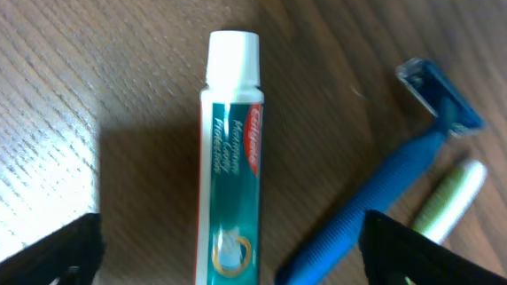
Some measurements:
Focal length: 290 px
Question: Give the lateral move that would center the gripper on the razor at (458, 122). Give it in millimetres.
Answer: 100 millimetres right

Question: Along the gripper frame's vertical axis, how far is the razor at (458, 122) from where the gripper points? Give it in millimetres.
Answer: 20 millimetres up

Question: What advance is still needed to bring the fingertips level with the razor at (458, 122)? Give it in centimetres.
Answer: 3.9 centimetres

